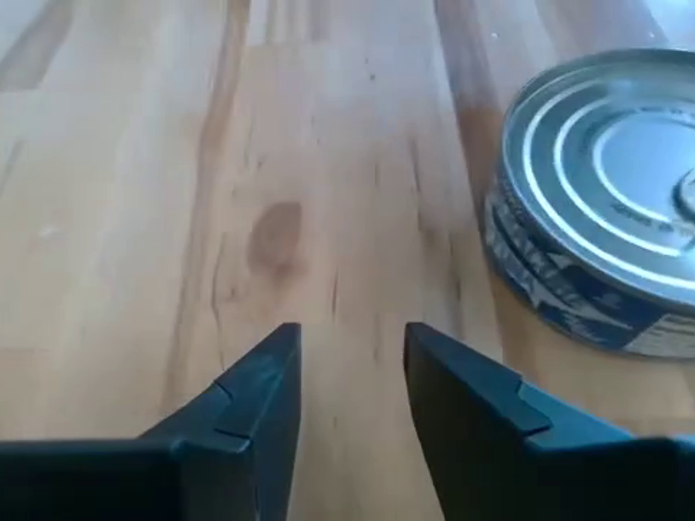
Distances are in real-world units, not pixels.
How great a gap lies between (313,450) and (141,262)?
83 millimetres

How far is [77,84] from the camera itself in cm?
20.3

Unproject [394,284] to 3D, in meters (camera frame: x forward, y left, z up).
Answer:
(0.144, -0.014, -0.007)

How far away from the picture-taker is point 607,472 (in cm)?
4.5

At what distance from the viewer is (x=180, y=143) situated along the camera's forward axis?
180 millimetres

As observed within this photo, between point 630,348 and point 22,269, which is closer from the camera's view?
point 630,348

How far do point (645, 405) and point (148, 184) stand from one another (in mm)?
168

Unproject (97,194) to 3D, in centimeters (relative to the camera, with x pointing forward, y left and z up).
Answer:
(16.8, 9.2, 2.4)

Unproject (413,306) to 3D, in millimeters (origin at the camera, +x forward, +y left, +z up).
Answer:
(140, -19, -13)

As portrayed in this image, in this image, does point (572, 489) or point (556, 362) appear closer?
point (572, 489)

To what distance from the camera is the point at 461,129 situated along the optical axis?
0.580 ft

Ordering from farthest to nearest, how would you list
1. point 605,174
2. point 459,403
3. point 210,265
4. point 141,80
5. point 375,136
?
point 141,80, point 375,136, point 210,265, point 605,174, point 459,403

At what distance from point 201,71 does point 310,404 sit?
6.08 inches

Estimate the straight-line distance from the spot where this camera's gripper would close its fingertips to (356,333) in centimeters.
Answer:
2.6

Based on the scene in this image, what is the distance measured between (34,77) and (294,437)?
0.22 m

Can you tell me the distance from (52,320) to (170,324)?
0.04 m

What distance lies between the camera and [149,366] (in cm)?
13.2

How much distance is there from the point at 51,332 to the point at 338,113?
127 millimetres

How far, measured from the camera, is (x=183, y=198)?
165 millimetres

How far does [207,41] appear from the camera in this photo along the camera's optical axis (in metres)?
0.21

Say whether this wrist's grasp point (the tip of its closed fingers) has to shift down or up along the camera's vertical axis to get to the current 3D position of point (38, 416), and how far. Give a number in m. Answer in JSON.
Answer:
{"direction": "down", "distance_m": 0.025}

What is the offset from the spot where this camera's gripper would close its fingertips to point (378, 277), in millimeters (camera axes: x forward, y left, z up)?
(36, -6, 14)

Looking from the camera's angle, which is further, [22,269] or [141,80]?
[141,80]

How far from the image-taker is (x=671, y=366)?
128 mm

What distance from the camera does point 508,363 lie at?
13.0 cm

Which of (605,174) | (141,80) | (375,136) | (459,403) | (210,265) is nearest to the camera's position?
(459,403)

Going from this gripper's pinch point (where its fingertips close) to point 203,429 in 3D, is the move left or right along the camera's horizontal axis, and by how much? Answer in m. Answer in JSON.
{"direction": "left", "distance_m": 0.021}
